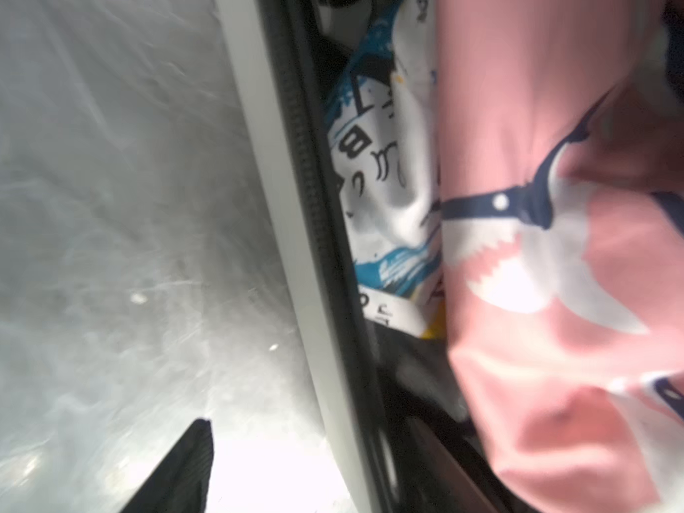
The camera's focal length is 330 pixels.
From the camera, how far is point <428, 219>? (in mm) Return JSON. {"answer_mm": 101}
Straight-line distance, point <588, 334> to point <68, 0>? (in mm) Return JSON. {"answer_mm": 230}
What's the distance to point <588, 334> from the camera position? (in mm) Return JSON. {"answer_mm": 90}
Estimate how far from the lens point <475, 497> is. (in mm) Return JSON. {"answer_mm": 69}
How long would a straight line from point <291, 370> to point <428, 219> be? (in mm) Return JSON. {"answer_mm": 117}
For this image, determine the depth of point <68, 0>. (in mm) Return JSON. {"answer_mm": 137}
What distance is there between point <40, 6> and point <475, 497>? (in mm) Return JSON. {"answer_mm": 226}
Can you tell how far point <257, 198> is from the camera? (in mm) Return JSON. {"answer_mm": 173}
